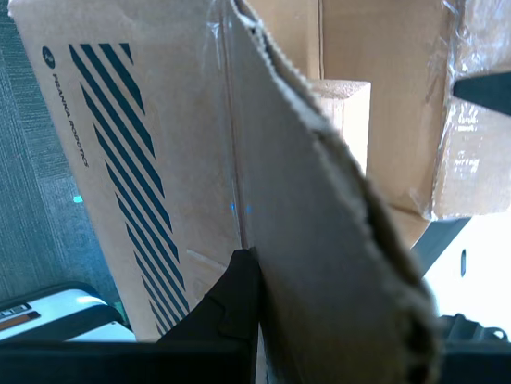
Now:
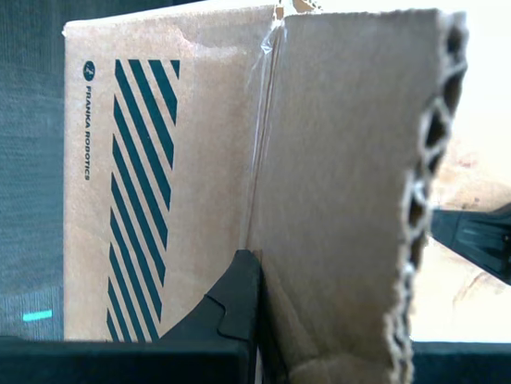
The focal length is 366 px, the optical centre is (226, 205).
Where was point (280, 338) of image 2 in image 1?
on the gripper
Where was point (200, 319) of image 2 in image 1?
on the gripper
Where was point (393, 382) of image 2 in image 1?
on the gripper
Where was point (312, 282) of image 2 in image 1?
on the gripper
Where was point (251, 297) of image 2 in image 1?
on the gripper
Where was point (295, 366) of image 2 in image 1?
on the gripper
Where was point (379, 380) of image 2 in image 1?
on the gripper
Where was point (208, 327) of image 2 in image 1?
on the gripper
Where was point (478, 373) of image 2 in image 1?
on the gripper
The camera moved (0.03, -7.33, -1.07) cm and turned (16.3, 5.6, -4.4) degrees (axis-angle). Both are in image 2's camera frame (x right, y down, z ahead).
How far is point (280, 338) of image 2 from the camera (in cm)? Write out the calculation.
Match in image 1: it moves with the camera, so can't triangulate
Estimated depth ≈ 7.8 cm
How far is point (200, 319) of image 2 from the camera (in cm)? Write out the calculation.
Match in image 1: it moves with the camera, so can't triangulate
Estimated depth ≈ 6.4 cm
